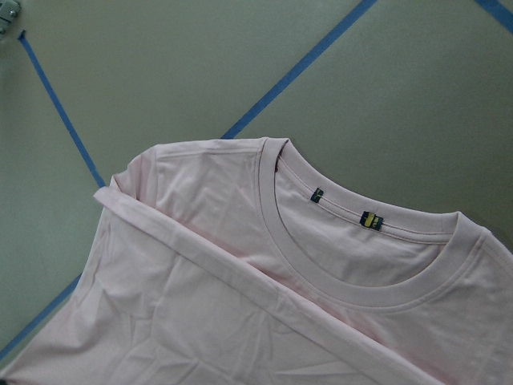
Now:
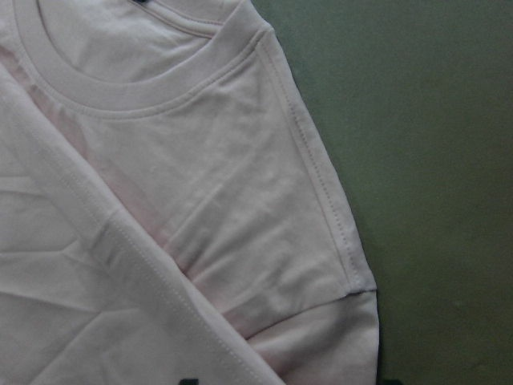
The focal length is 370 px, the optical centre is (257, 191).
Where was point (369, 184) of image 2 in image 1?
out of view
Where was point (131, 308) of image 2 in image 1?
out of view
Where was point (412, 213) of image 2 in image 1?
out of view
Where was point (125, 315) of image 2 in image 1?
out of view
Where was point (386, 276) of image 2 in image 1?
out of view
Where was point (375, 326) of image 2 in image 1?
out of view
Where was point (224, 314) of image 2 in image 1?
out of view
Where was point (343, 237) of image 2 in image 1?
out of view
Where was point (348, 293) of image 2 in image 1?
out of view
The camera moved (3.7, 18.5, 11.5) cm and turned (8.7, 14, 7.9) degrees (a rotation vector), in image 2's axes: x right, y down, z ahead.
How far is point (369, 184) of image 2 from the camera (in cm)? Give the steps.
Match in image 1: out of view, so can't triangulate
Estimated depth ≈ 16.7 cm
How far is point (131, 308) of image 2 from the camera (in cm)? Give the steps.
Match in image 1: out of view, so can't triangulate
Estimated depth ≈ 18.0 cm
